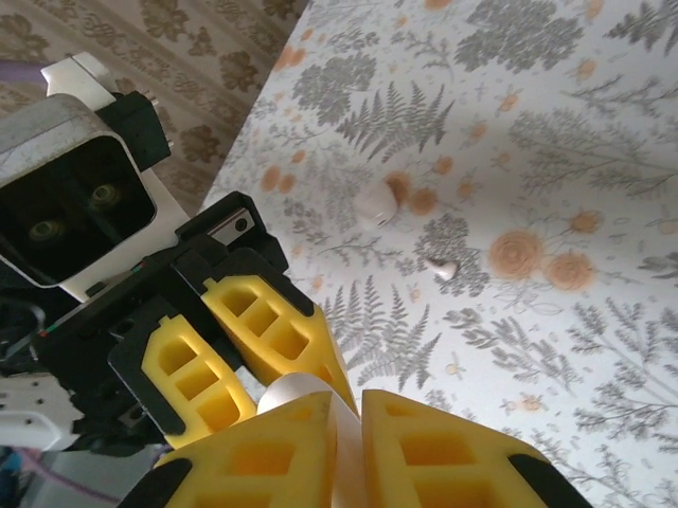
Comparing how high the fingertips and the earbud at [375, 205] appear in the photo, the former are lower.
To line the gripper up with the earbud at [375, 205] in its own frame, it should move 0.034m right and 0.059m down.
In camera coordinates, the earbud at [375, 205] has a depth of 0.410m.
